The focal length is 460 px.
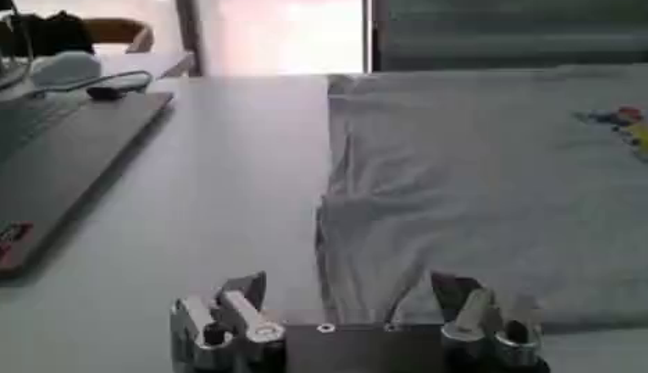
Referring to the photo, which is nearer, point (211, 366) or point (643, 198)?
point (211, 366)

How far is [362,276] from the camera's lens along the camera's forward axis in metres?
0.259

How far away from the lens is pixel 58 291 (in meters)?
0.259

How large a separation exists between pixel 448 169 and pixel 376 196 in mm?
75

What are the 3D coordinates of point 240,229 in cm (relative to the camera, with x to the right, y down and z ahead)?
(-5.6, 2.9, 31.0)

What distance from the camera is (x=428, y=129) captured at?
1.493 ft

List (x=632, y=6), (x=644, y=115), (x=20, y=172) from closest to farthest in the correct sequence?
(x=20, y=172)
(x=644, y=115)
(x=632, y=6)

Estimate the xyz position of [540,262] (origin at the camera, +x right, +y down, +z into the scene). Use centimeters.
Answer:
(12.4, 4.3, 26.2)

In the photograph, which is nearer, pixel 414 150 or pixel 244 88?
pixel 414 150

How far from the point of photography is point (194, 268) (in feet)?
0.896

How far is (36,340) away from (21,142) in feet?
0.934

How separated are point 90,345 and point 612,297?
0.261 m

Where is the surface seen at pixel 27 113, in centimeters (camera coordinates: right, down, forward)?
(-34.0, -8.4, 51.8)

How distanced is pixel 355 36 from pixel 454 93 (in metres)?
1.248

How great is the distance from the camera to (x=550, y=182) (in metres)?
0.348

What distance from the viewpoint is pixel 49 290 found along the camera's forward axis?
26.1 cm

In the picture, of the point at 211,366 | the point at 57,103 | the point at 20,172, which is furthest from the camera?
the point at 57,103

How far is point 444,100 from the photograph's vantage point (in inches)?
21.17

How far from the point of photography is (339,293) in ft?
0.817

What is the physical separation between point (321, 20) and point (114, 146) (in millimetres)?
1438

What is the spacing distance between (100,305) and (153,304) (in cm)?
2.9

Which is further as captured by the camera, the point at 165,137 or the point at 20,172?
the point at 165,137

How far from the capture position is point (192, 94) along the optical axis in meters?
0.603
